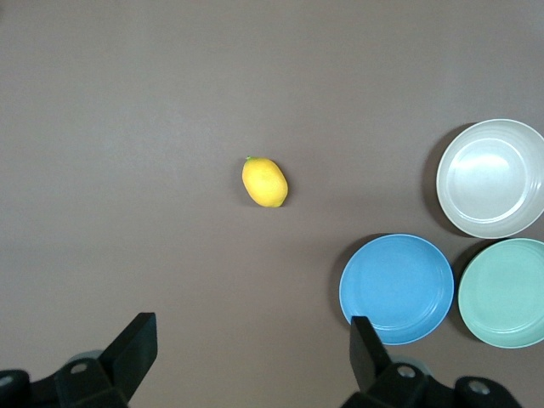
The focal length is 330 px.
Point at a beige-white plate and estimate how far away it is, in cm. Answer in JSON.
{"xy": [493, 178], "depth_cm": 55.1}
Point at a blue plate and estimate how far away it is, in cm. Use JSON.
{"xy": [395, 288], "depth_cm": 58.0}
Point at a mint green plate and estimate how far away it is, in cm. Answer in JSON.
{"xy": [507, 293], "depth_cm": 57.9}
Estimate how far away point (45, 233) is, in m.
0.571
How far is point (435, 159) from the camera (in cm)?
55.7
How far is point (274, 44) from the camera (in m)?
0.534
